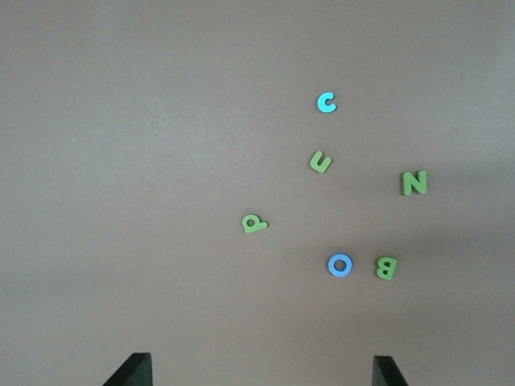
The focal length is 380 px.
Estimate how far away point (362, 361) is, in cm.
56.5
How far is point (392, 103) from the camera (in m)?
0.498
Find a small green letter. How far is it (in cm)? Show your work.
Location: (411, 182)
Edge pixels: (402, 183), (426, 182)
Size in the image = sqrt((426 - 402)^2 + (183 - 182)^2) = 24 px
Actual size: about 3.3 cm
Depth = focal length * actual size / size in the image = 380 * 3.3 / 24 = 52.2 cm
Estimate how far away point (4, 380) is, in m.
0.585
